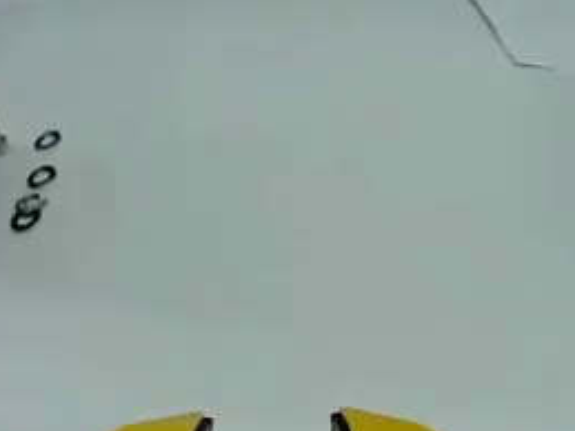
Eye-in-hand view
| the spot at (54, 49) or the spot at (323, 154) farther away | the spot at (54, 49) |
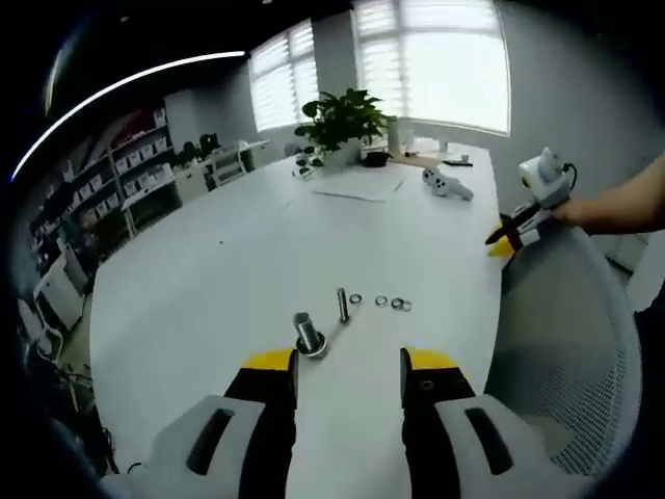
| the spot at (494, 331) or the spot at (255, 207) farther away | the spot at (255, 207) |
